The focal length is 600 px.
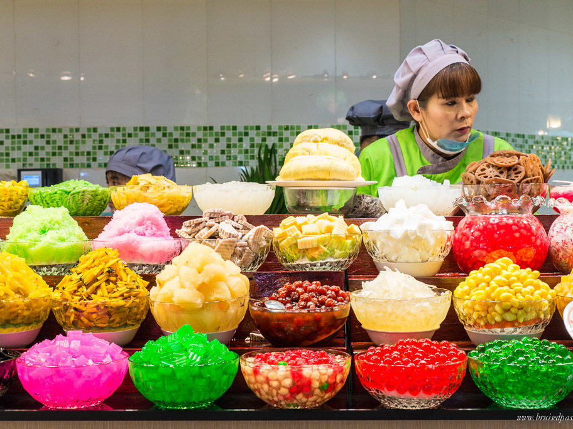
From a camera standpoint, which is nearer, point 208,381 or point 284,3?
point 208,381

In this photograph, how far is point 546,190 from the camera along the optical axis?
2168 millimetres

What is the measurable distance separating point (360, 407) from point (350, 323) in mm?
391

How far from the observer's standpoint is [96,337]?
1.81 metres

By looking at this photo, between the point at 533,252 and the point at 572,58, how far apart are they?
5.05 meters

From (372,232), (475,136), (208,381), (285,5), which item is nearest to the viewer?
(208,381)

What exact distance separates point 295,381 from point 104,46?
15.6 ft

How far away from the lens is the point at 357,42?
550 centimetres

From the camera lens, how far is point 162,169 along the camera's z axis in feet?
15.6

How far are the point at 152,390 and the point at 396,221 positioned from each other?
0.94m

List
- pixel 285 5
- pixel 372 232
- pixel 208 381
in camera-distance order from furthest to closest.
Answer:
pixel 285 5 → pixel 372 232 → pixel 208 381

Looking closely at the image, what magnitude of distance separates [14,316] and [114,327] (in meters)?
0.30

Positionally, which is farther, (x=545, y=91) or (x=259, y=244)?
(x=545, y=91)

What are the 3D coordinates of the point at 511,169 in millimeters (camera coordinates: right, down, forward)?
(837, -167, 2240)

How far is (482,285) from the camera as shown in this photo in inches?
70.8

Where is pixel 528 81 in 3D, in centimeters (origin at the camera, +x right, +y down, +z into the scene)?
(239, -132, 594)

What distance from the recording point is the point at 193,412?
1.55 meters

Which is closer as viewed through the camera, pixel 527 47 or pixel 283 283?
pixel 283 283

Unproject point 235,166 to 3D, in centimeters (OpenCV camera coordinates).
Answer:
(-47, -45, 562)

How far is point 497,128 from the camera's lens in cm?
576

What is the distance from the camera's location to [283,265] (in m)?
2.15

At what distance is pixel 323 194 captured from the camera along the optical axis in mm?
2305

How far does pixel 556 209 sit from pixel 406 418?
1.12 meters
